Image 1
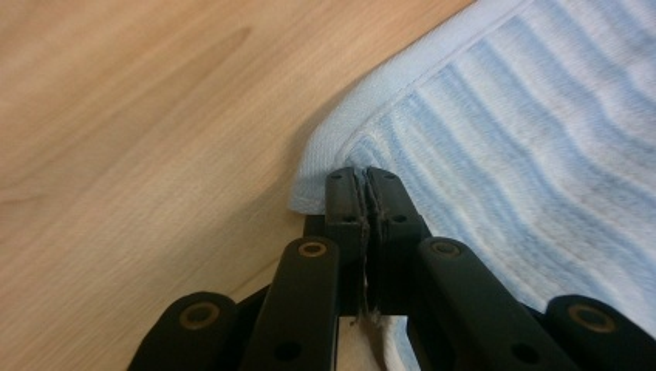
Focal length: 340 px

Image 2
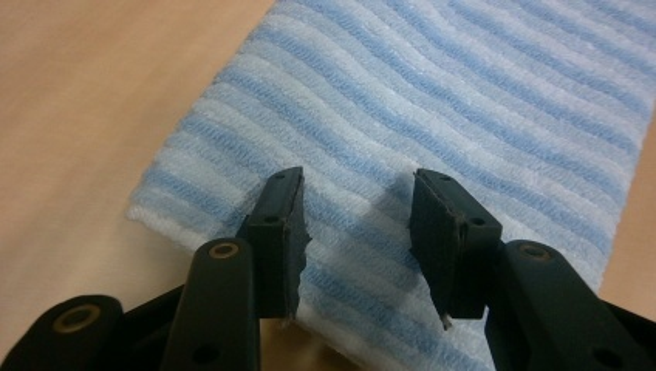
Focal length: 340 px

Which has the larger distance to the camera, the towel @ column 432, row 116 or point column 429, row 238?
The towel @ column 432, row 116 is the more distant one.
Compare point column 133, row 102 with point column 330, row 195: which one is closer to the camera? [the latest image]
Point column 330, row 195.
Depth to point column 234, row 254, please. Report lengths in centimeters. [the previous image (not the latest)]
12 cm.
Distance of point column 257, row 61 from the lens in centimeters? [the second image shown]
About 12 cm.
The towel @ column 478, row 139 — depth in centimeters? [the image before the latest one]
Depth: 13 cm.
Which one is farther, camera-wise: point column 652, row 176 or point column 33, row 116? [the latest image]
That's point column 652, row 176.
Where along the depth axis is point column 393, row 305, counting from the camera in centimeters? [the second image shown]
Close to 10 cm.
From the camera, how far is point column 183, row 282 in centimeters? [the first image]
The depth is 12 cm.
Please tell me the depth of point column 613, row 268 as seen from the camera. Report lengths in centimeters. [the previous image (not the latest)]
13 cm.
